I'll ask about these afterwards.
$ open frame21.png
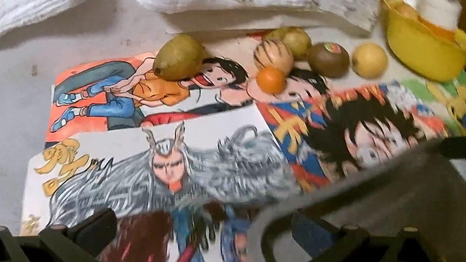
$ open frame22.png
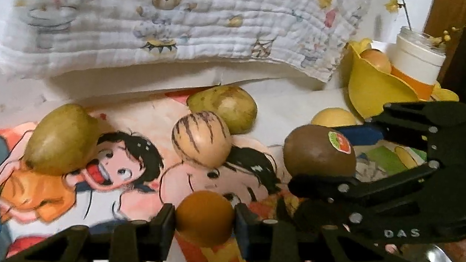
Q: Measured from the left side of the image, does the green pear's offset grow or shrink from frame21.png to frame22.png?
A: shrink
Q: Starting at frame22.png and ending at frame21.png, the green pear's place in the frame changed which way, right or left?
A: right
